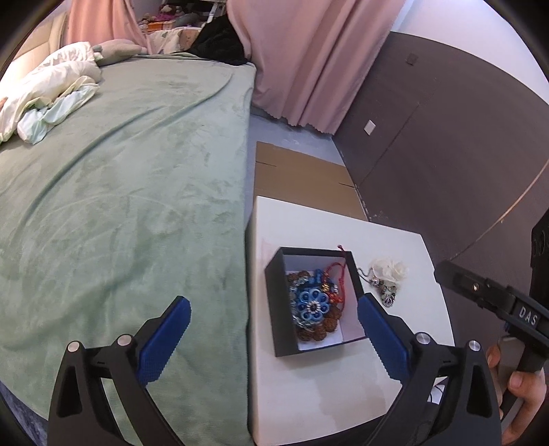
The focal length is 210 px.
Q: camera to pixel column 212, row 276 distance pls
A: 253 mm
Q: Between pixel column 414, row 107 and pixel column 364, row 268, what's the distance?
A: 1095 mm
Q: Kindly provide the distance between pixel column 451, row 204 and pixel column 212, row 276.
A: 929 mm
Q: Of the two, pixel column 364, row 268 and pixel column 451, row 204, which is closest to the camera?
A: pixel column 364, row 268
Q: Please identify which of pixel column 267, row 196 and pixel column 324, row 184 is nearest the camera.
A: pixel column 267, row 196
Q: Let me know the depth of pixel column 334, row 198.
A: 1201 mm
